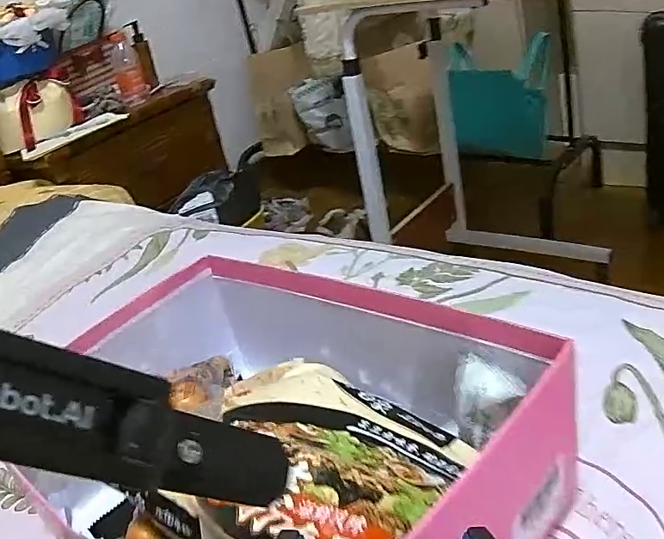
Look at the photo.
1. Hey, which is nearer the camera, the spot at pixel (274, 70) or the spot at pixel (155, 300)?
The spot at pixel (155, 300)
2. Where along the depth axis is the spot at pixel (414, 309), counting from the camera?
Around 33.4 cm
3. Need to know how much deeper the spot at pixel (651, 83) is than the spot at pixel (516, 346).
Around 101.5 cm
4. I'd like the distance from the camera to the spot at pixel (600, 528).
Around 29.3 cm
5. how far between the spot at pixel (155, 300) and the spot at pixel (568, 419)
Around 28.7 cm
